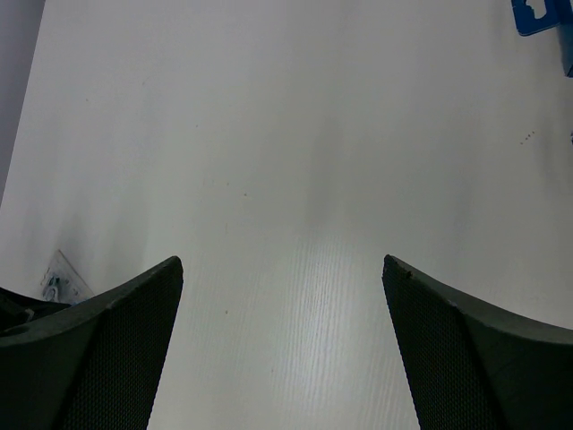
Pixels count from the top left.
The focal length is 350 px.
Measured from the camera, the point at (429, 138) is 13.0 inches away.
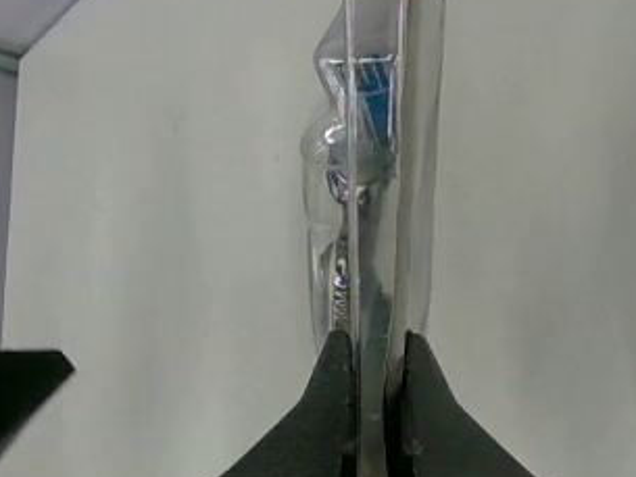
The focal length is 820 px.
Measured from the camera, the point at (586, 350) is 12.6 inches away.
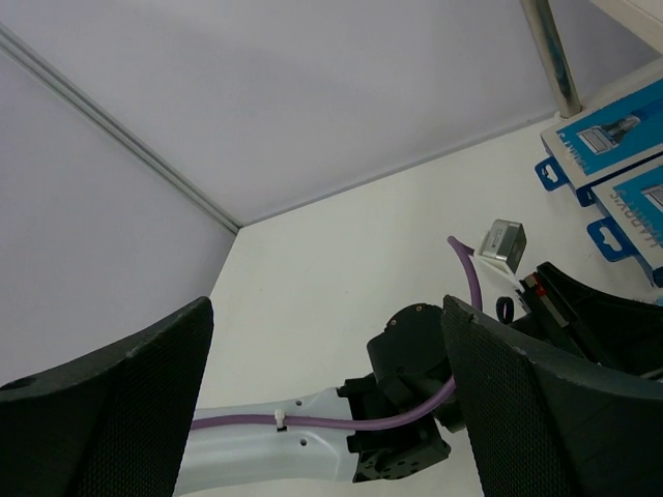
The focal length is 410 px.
Measured from the camera, the point at (573, 344) is 11.1 inches away.
